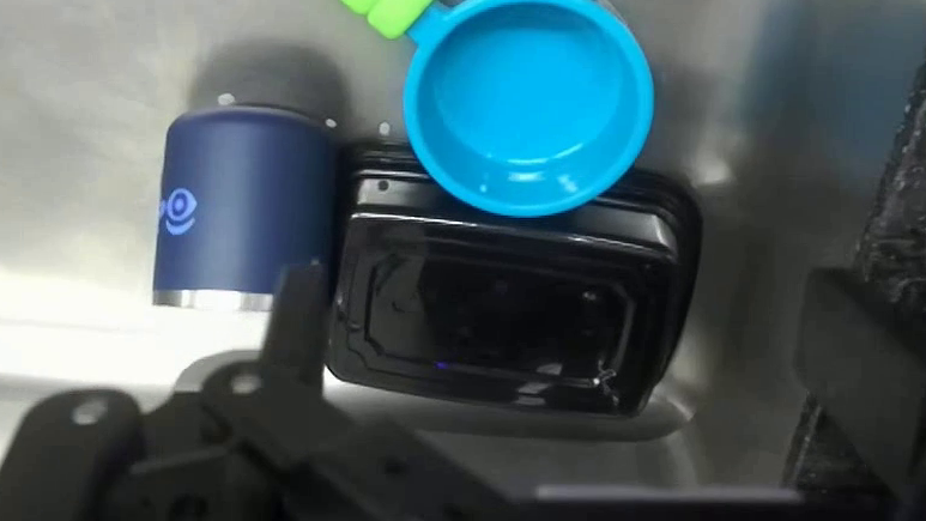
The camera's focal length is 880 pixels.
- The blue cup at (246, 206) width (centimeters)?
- Just about 8.7cm.
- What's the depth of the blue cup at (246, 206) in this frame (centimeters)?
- The depth is 41.4cm.
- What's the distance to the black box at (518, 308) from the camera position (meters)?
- The black box at (518, 308) sits about 0.463m away.
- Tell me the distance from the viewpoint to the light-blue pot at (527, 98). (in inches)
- Close to 18.4in.
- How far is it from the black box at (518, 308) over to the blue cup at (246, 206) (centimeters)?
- Straight line: 15.3cm.
